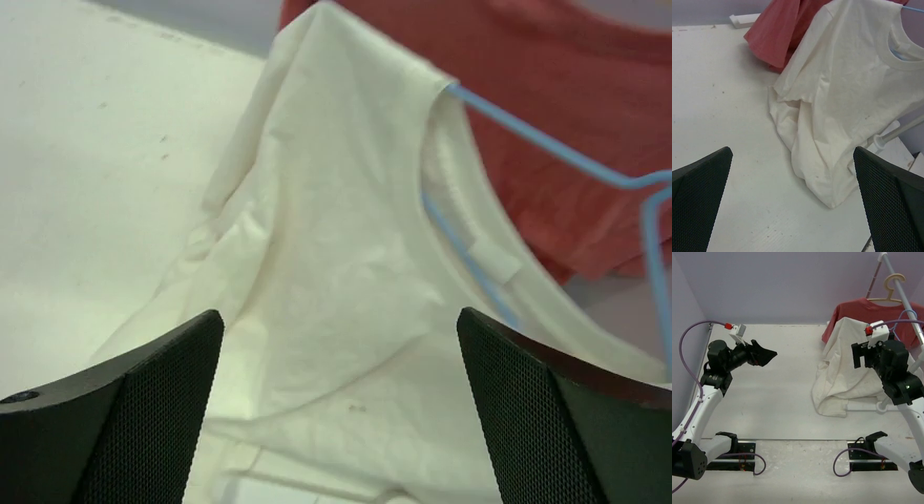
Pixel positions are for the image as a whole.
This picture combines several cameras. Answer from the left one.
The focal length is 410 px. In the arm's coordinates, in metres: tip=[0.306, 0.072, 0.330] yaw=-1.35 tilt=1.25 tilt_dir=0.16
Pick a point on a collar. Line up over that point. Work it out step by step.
Collar: pixel (462, 227)
Spot straight below the gripper: (297, 372)
Offset right in the image: about 0.089 m
Offset up in the image: about 0.074 m
Image right, in the arm's axes = (cos(yaw), sin(yaw)) = (cos(-1.35), sin(-1.35)) = (0.219, -0.976)
Image up, in the arm's axes = (-sin(yaw), cos(yaw)) = (0.976, 0.219)
Move = offset right * image right + offset up * image up = 0.089 * (0.219, -0.976) + 0.074 * (0.976, 0.219) = (0.092, -0.071) m
New position = tip + move = (0.306, 0.072) + (0.092, -0.071) = (0.398, 0.001) m
Length of the move = sqrt(0.092^2 + (-0.071)^2) = 0.116 m
Lined up already (within 0.02 m)? 0.116 >= 0.02, so no
